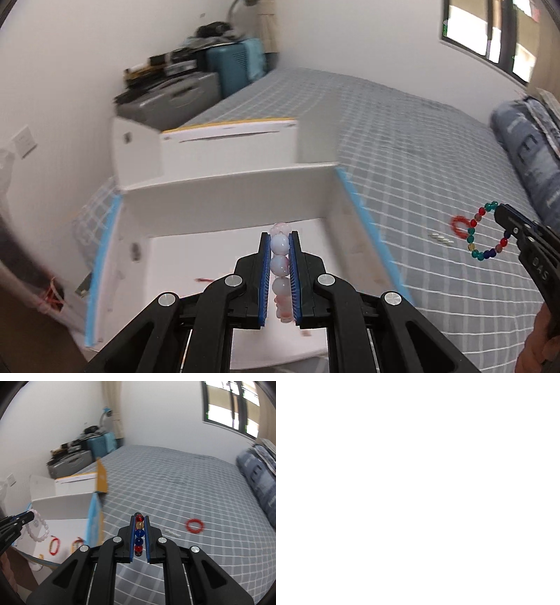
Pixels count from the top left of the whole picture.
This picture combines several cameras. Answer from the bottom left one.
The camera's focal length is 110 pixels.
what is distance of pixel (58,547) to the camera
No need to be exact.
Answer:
roughly 26 centimeters
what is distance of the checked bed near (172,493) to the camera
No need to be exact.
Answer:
roughly 54 centimeters
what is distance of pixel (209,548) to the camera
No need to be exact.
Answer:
roughly 26 centimeters
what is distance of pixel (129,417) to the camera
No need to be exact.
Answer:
roughly 106 centimeters
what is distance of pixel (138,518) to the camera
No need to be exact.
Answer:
roughly 12 centimeters
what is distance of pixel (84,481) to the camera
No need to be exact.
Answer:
roughly 53 centimeters
